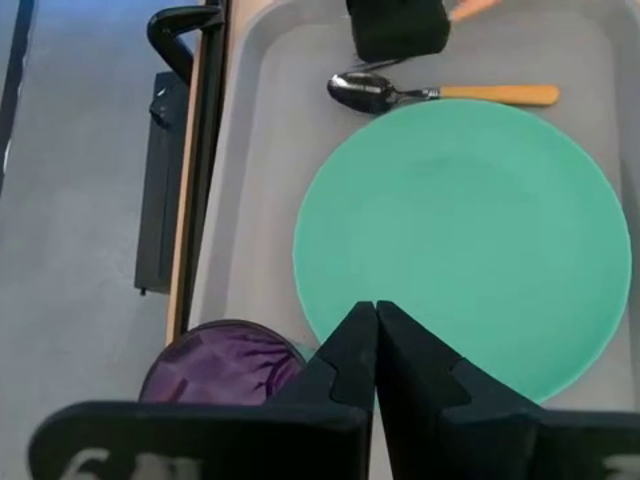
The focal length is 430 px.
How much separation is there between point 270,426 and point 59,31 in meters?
2.14

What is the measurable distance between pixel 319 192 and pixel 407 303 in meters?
0.12

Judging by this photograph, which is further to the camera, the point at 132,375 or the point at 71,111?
the point at 71,111

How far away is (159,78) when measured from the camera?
914 mm

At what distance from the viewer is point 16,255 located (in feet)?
4.93

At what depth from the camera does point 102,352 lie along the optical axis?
1350 mm

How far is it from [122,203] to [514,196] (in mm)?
1396

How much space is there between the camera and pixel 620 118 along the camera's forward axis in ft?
1.11

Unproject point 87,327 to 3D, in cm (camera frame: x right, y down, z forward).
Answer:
(-74.1, 27.8, 138.2)

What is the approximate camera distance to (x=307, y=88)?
0.41 meters

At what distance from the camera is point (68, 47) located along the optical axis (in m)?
1.69

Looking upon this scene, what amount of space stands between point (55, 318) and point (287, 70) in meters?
1.36

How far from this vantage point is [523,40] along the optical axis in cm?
37.8

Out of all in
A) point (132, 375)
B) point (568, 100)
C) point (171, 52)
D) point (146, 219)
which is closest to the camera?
point (568, 100)

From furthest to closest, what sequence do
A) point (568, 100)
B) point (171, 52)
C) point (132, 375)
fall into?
point (132, 375), point (171, 52), point (568, 100)

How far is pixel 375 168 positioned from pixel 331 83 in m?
0.09

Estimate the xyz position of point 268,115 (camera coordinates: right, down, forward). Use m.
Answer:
(-0.049, -0.119, 0.414)

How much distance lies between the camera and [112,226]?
4.765 feet

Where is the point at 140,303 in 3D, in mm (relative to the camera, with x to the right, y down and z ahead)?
(-563, 199, 1363)

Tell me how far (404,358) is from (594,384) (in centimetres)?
30.0

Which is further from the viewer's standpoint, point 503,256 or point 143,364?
point 143,364

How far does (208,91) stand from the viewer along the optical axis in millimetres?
410

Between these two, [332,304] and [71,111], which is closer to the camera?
[332,304]
